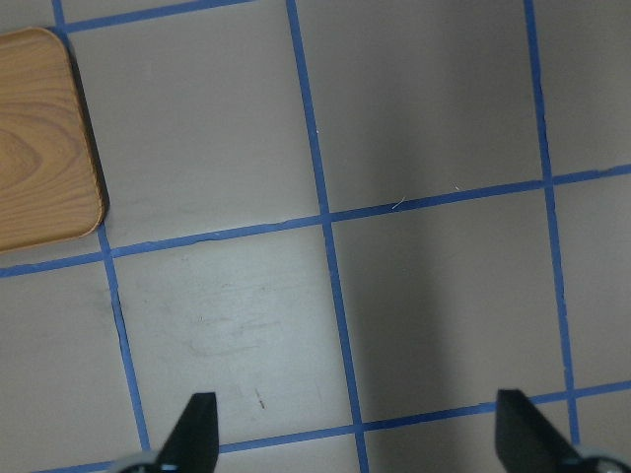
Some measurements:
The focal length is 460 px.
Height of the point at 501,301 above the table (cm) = 0.0
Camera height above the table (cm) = 49.3
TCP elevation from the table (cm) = 33.8
